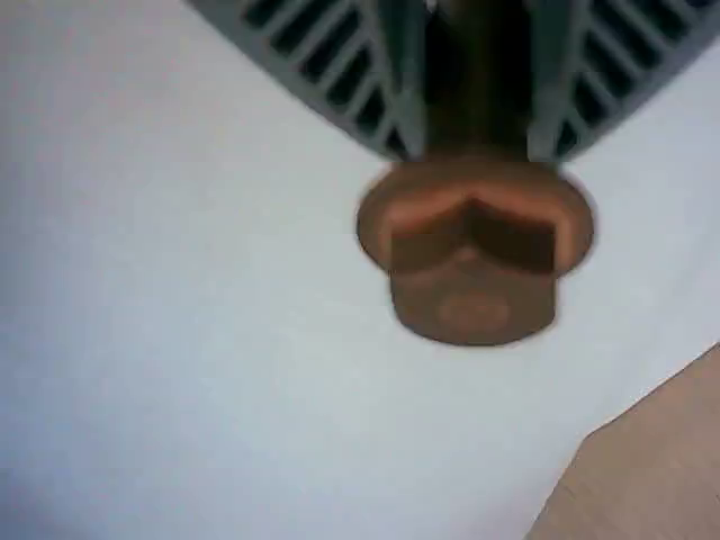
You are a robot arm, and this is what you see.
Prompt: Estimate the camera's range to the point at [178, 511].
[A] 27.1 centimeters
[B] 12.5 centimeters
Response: [A] 27.1 centimeters

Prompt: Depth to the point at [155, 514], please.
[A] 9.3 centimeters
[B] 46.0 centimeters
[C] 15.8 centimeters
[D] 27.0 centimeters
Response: [D] 27.0 centimeters

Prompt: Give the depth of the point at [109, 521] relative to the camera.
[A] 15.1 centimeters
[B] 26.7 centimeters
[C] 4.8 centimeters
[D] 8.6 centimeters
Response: [B] 26.7 centimeters

